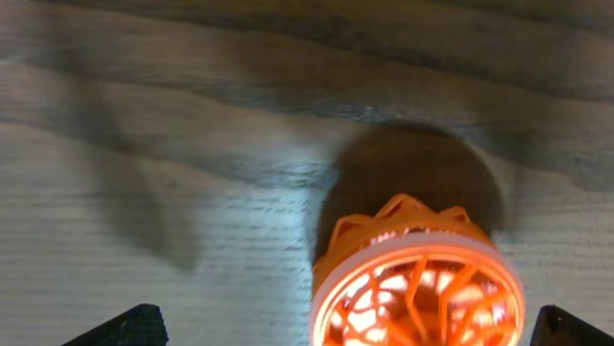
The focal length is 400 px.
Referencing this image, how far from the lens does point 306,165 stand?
99mm

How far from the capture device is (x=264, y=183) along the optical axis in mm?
102

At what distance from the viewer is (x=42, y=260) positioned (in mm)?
114

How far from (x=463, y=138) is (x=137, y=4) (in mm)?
79

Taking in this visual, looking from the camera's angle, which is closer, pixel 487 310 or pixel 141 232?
pixel 487 310

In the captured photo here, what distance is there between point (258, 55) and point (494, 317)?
0.080 metres

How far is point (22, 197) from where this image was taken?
0.106 m

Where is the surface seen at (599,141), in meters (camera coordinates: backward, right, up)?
(-0.094, 0.074, 0.008)

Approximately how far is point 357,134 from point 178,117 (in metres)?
0.042

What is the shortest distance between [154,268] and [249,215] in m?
0.033

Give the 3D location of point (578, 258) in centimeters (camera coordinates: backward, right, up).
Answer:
(-10.9, 8.0, -2.5)

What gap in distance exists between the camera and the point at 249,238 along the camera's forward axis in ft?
0.357

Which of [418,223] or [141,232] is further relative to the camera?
[141,232]

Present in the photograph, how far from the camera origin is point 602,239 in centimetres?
10.5

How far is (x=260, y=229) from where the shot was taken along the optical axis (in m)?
0.107

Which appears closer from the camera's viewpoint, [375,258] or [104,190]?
[375,258]

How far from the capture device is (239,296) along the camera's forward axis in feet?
0.385

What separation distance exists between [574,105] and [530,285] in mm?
56

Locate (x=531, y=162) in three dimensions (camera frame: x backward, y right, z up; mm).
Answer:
(-96, 58, 3)

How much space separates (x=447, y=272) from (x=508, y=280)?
15 mm

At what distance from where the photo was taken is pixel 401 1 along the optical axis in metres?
0.083
